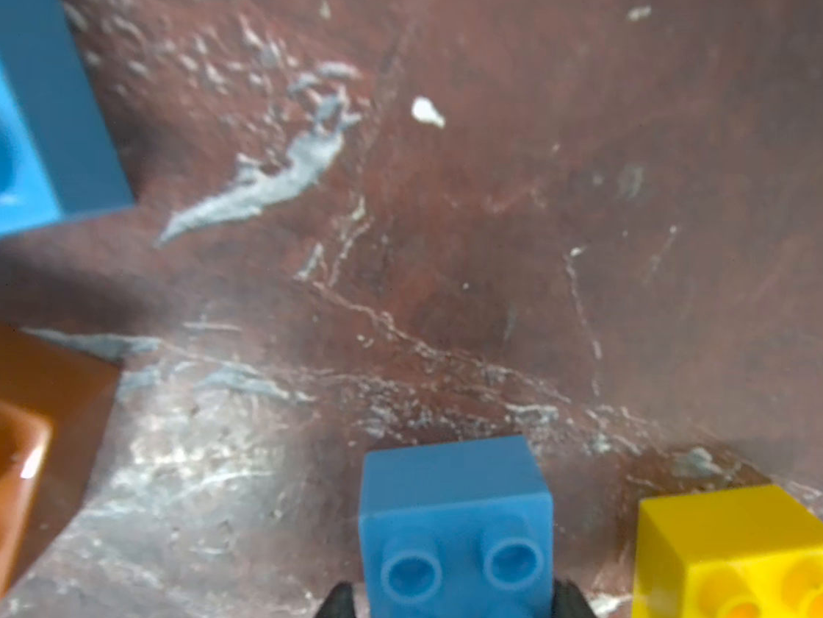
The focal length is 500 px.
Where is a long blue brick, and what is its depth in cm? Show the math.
Location: (458, 496)
Opposite edges: (369, 605), (550, 605)
Size in pixels = 550 - 369 = 181 px
Physical size ≈ 3.1 cm
Depth = focal length * physical size / size in pixels = 500 * 3.1 / 181 = 8.6 cm
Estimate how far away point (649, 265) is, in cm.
9.3
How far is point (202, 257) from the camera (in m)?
0.08
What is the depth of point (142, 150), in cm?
7.8
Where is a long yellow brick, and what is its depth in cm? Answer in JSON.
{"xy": [744, 580], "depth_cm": 9.1}
